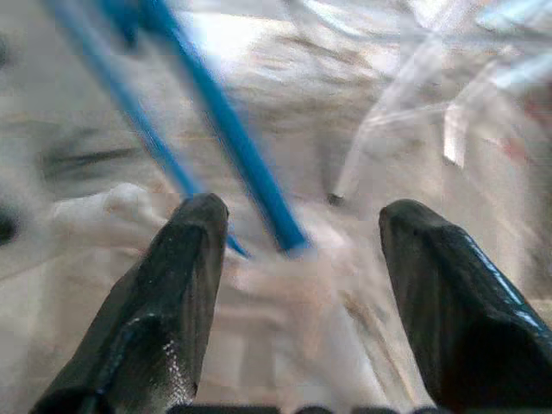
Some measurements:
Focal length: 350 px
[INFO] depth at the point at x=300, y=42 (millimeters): 976
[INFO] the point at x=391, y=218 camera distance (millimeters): 95
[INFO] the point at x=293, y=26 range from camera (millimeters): 969
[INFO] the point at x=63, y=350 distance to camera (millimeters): 663
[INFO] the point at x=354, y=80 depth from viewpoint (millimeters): 1064
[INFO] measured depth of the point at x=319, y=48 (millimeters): 1006
